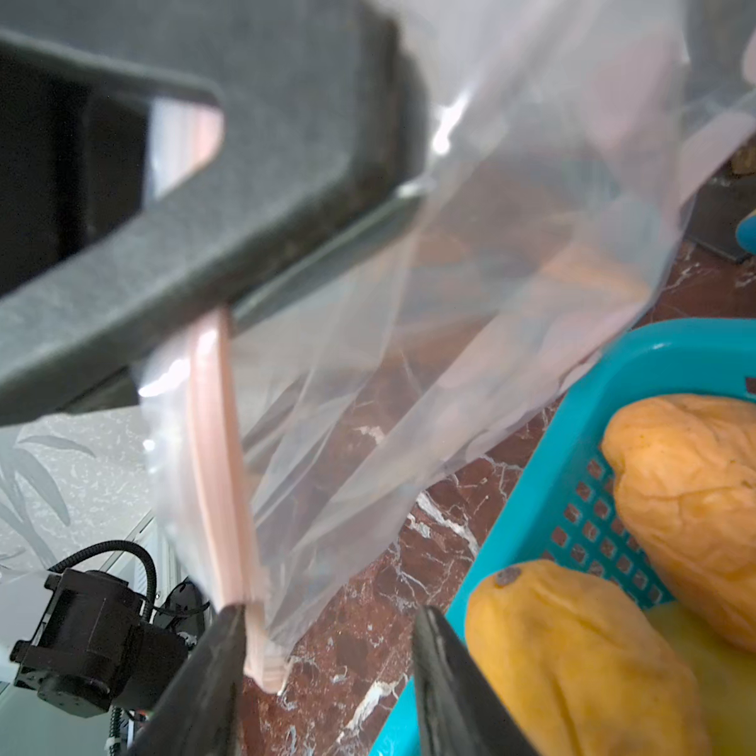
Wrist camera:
If you were moving the lumpy orange oval potato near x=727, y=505 instead, would you move it left or right, as the camera sees it, to put it dead centre?
left

To centre the lumpy orange oval potato, which direction would be counterproductive to pan, right or left?
left

